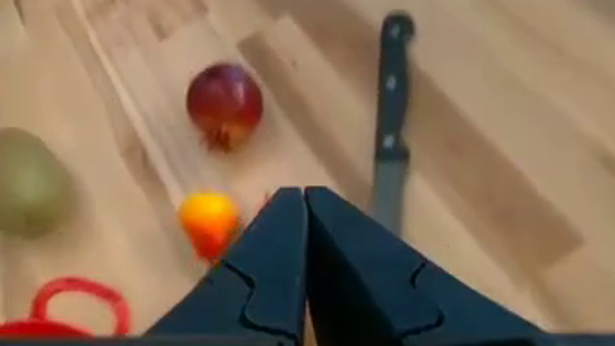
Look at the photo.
Say how far the tool tip is from the knife @ (x=393, y=153). [centimeters] -> 24.2 cm
